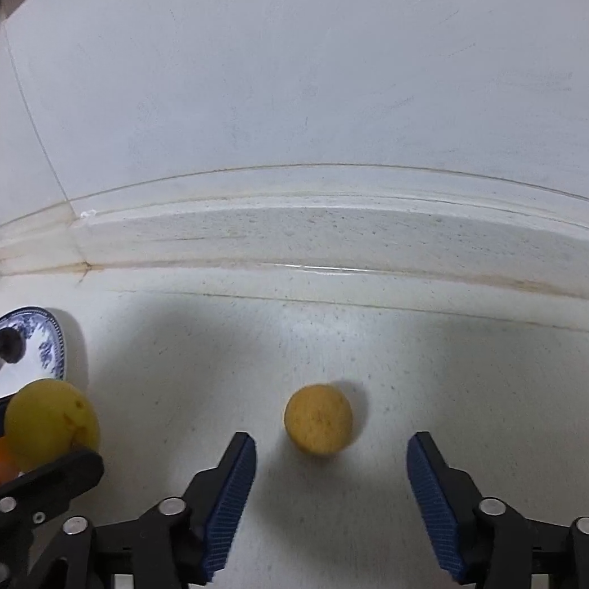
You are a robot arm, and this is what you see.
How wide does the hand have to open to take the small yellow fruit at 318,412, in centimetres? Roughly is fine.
3cm
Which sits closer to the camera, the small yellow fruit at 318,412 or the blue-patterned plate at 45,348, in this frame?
the small yellow fruit
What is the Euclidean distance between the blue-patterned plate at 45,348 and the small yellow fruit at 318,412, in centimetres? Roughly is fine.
20cm
